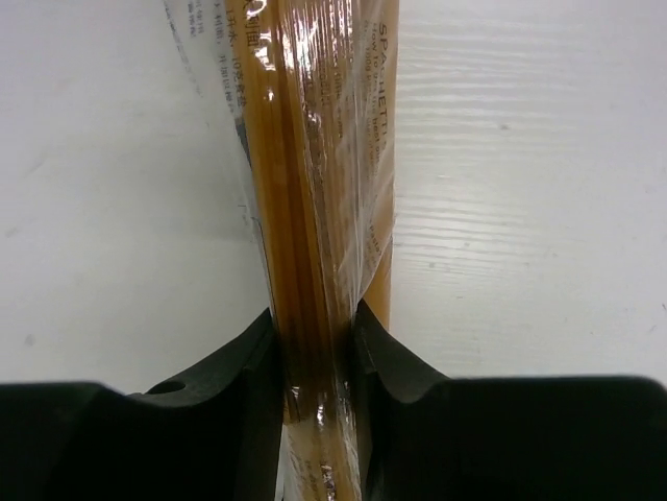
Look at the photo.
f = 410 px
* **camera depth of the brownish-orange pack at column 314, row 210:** 4.2 inches.
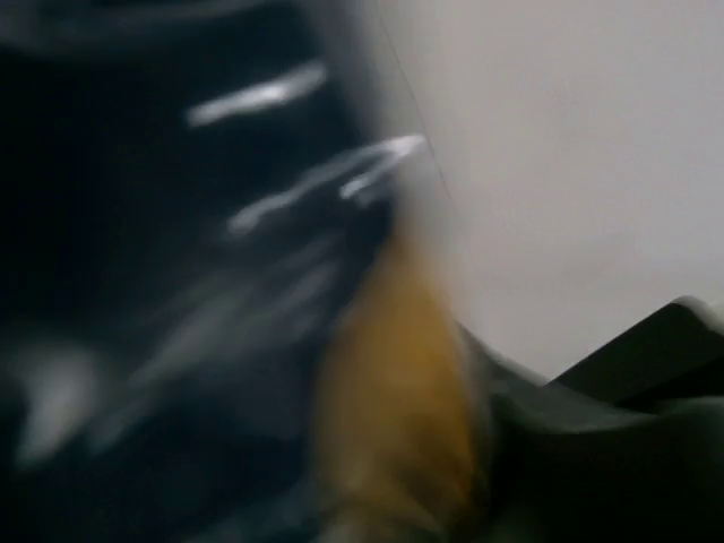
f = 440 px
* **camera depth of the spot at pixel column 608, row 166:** 19.4 inches.
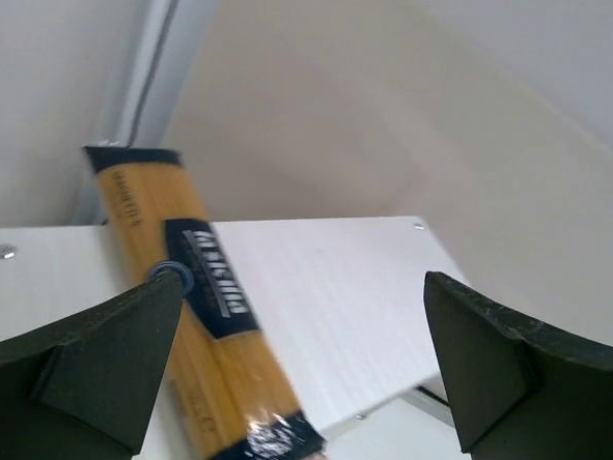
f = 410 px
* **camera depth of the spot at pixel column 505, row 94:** 19.3 inches.
